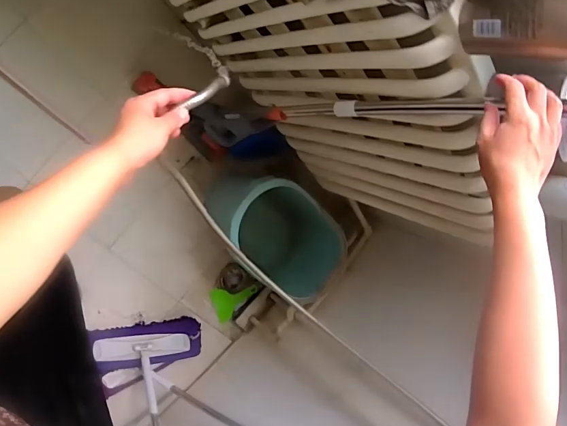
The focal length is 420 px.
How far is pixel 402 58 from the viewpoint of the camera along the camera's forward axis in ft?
1.850

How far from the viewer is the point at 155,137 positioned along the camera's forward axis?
0.384 m

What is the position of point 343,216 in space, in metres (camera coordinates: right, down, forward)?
(0.210, 0.013, 1.452)

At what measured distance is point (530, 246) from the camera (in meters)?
0.295

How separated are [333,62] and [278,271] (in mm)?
1112

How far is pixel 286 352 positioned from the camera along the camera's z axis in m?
1.182

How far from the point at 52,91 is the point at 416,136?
2.716ft

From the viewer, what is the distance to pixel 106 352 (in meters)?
1.142

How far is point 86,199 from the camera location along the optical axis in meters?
0.308

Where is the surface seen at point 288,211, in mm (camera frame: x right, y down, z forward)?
(15, -3, 1289)

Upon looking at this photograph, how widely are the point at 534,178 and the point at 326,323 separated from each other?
3.979ft

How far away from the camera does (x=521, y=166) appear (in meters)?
0.328

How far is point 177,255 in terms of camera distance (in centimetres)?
121.4

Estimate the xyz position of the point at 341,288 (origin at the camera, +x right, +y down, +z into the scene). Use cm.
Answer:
(20.9, 26.3, 146.3)

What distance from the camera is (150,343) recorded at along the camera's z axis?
119.7cm
